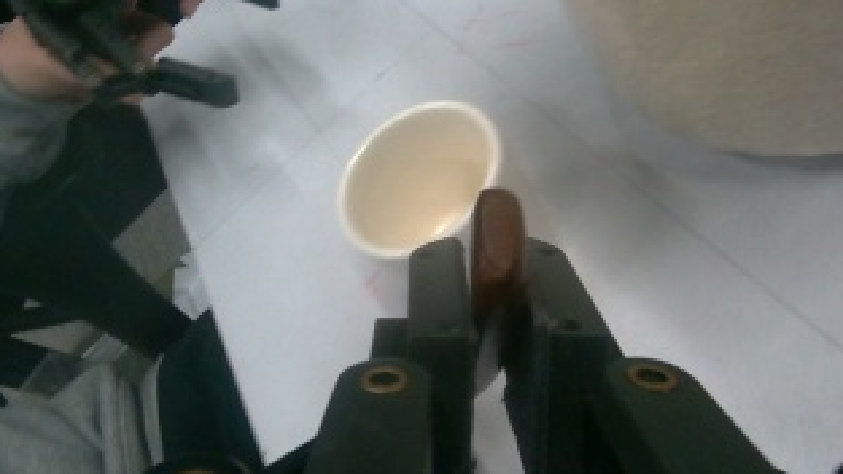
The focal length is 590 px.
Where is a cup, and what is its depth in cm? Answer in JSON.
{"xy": [421, 181], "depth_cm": 23.9}
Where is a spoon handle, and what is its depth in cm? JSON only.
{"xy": [496, 251], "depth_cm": 9.0}
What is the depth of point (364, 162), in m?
0.219
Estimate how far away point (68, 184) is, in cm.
44.0
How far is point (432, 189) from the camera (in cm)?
24.6
